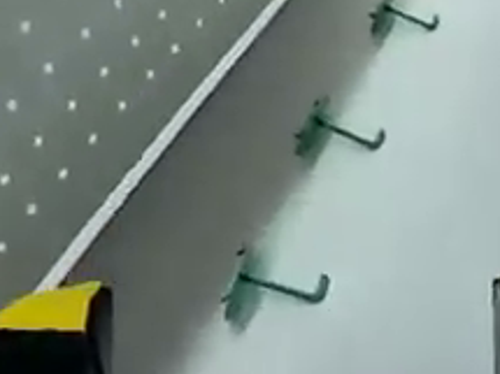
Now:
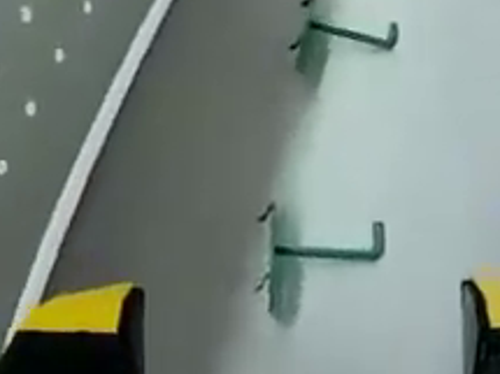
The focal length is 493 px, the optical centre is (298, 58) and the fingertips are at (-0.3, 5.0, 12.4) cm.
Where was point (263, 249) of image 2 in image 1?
[232, 275]
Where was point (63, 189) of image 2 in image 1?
[78, 234]
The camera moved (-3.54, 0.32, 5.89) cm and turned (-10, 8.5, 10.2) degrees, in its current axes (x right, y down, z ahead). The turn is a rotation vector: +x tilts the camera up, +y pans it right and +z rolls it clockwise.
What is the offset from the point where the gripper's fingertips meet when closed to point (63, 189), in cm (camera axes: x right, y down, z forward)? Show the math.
Match in image 1: (78, 234)
Lens distortion: too large to triangulate
Estimated depth ≈ 19.3 cm
Right of the camera ≈ -10.3 cm
Down from the camera ≈ 5.7 cm
From the fingertips = (right, down, depth) − fingertips = (-10.3, 5.7, 19.3) − (-0.3, 5.0, 12.4) = (-10.0, 0.7, 6.9) cm
Between the fingers? no
